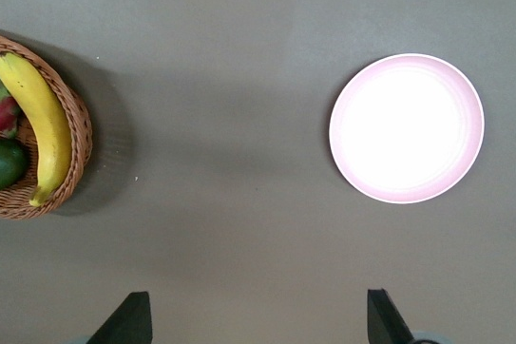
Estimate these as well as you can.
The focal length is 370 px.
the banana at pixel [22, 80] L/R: Left.
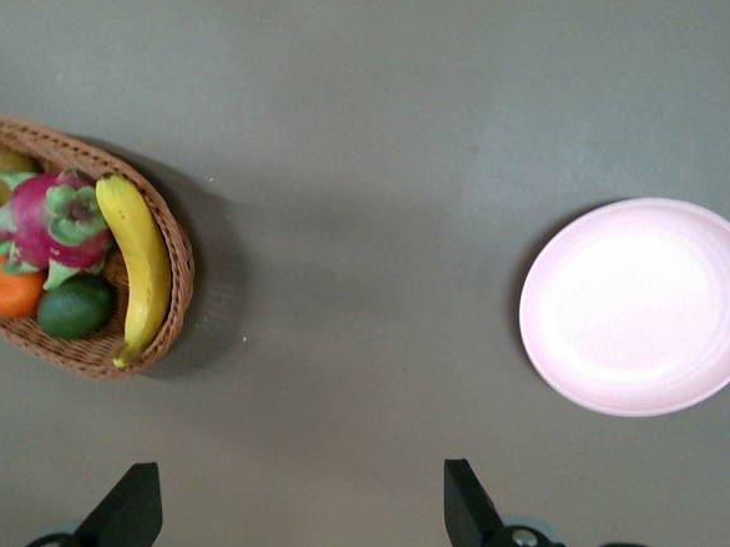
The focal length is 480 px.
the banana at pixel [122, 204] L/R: Left.
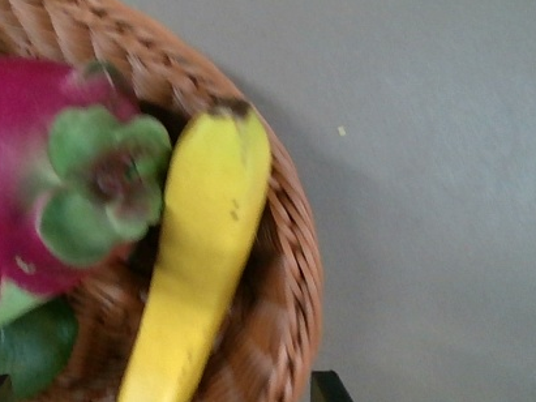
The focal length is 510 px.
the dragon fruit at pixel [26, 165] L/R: Left.
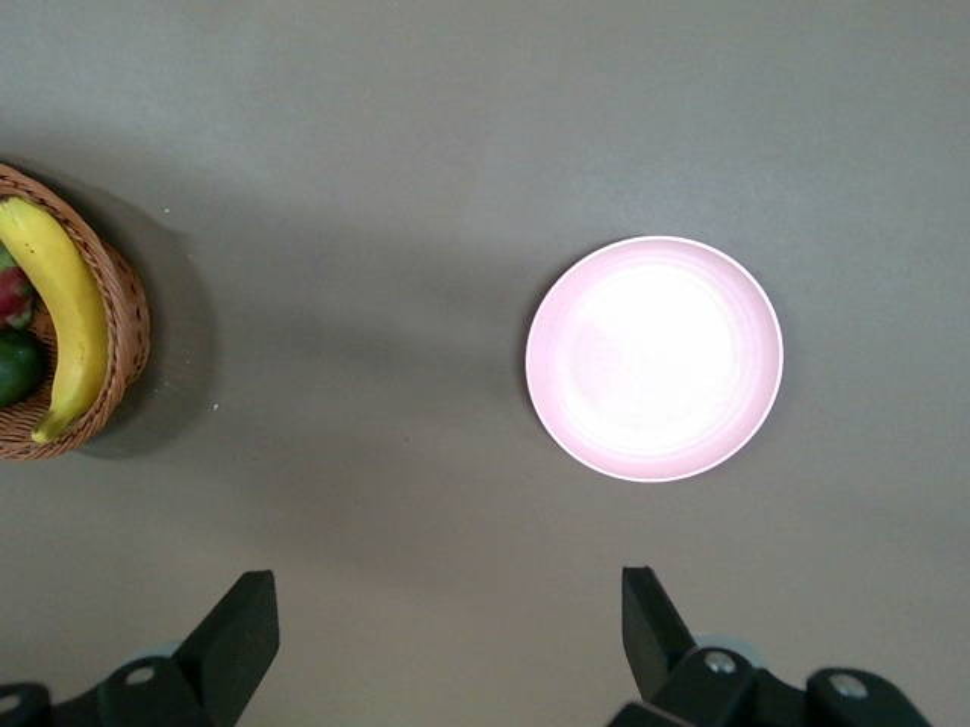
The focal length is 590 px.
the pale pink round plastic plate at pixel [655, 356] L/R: Right.
